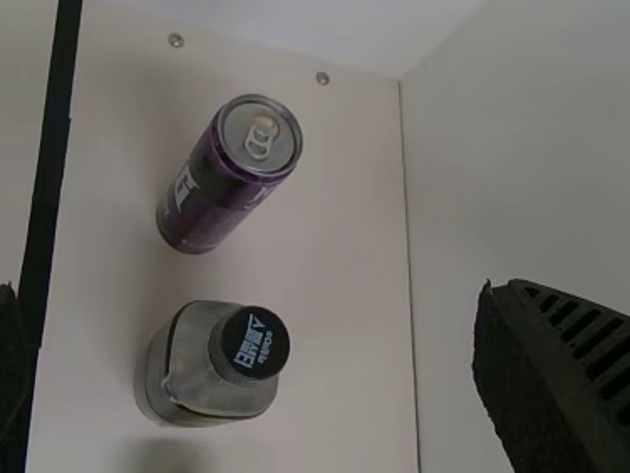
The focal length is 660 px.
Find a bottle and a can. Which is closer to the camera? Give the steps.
Bottle: at (208, 369), depth ≈ 35.0 cm
Can: at (250, 146), depth ≈ 38.9 cm
Comparison: 35.0 < 38.9
Closer: bottle
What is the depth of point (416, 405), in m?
0.558
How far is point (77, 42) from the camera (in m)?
0.527
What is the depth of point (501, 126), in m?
0.509
